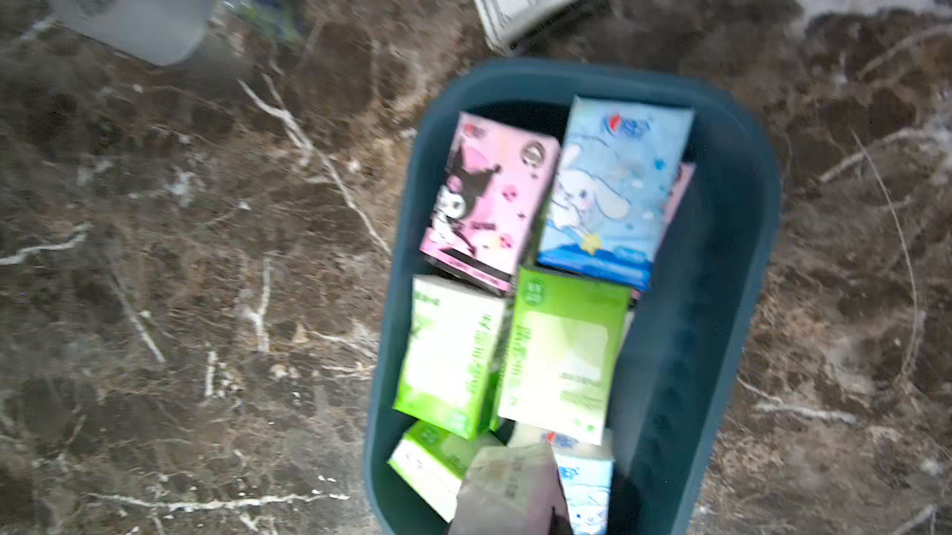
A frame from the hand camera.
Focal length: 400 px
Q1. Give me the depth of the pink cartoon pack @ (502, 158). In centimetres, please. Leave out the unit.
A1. 18.8

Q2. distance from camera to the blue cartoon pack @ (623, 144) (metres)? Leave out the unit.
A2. 0.176

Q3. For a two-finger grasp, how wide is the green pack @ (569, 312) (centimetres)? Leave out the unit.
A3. 5.1

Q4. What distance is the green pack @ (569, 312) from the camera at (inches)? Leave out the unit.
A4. 7.3

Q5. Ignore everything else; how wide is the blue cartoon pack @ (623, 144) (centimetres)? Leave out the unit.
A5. 5.0

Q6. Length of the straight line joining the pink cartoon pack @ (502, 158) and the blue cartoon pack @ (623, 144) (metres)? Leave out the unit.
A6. 0.055

